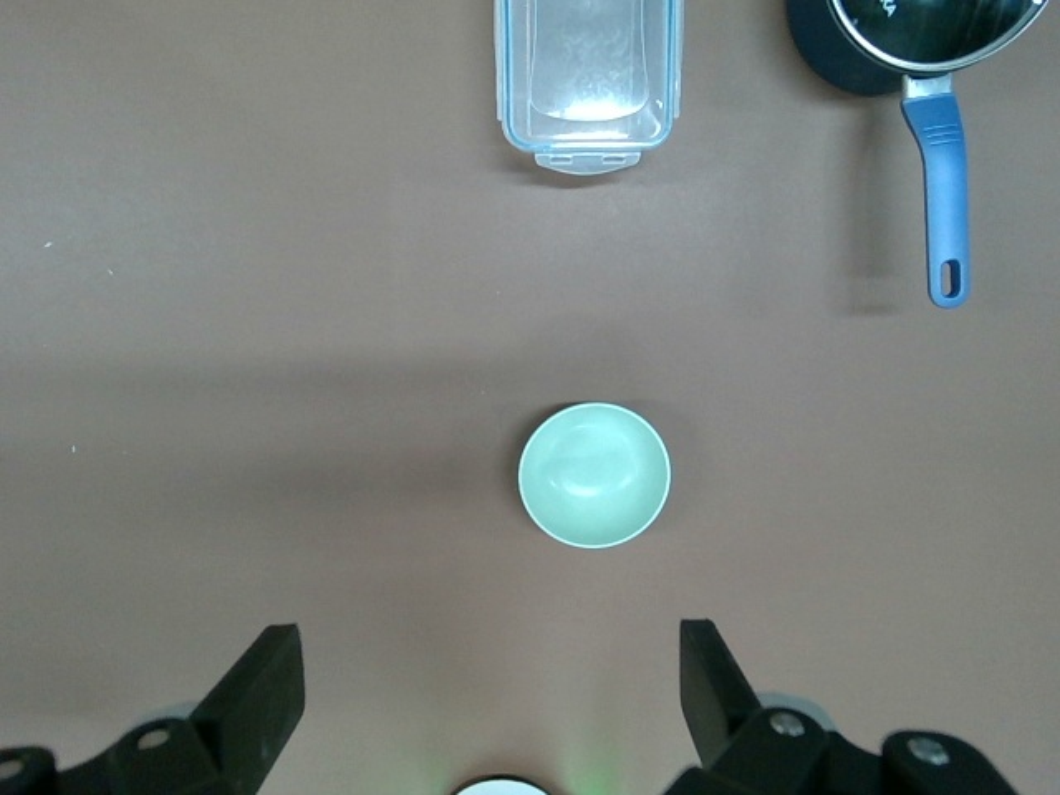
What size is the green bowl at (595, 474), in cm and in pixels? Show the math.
Real size ≈ 14.1 cm
Opposite edges: (517, 476), (671, 476)
Size in pixels = 671 − 517 = 154 px
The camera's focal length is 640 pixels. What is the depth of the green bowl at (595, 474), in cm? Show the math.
Distance = focal length × real size / size in pixels = 640 × 14.1 / 154 = 58.6 cm
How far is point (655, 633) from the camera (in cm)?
65.9
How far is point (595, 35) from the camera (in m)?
0.49
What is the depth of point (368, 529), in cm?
63.8
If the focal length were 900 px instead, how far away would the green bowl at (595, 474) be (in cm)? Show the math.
Distance = focal length × real size / size in pixels = 900 × 14.1 / 154 = 82.4 cm
